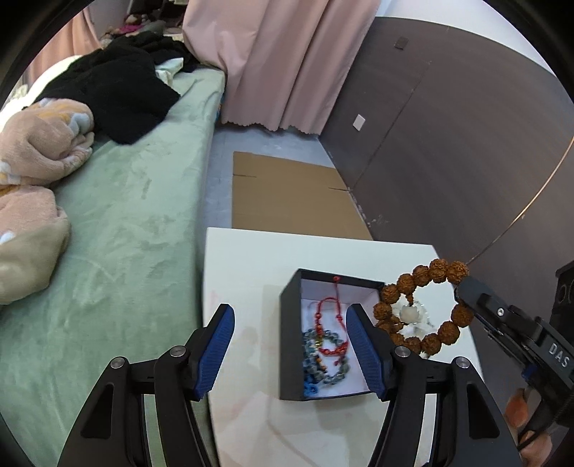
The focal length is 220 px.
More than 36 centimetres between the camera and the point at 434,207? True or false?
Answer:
true
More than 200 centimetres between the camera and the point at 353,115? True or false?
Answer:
false
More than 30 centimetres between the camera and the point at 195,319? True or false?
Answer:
false
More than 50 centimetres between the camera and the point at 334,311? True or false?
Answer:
false
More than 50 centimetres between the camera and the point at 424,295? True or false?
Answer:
false
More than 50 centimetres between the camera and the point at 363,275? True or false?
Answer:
false
